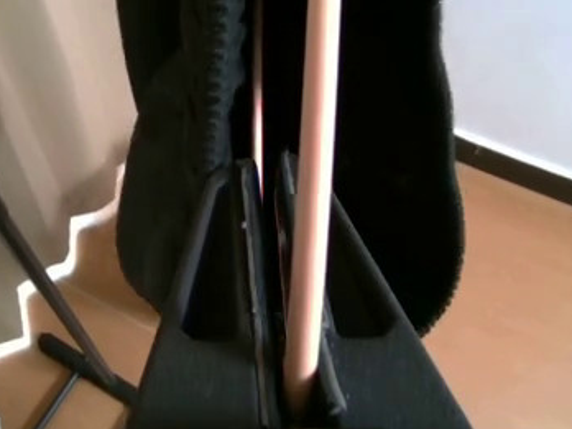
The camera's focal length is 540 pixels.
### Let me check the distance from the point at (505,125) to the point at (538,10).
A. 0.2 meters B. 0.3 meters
B

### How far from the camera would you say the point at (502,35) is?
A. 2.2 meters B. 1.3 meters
B

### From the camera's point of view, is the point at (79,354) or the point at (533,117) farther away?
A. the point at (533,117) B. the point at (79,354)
A

